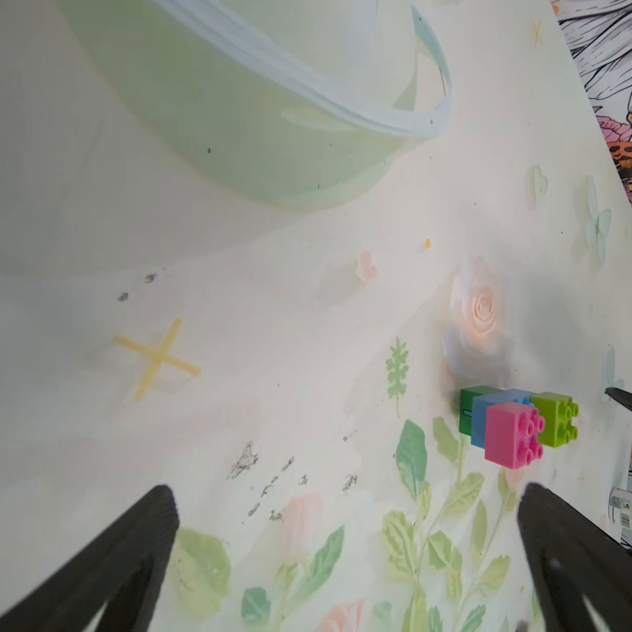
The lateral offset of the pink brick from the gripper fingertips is 105 mm right.
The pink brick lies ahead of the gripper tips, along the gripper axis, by 108 mm.
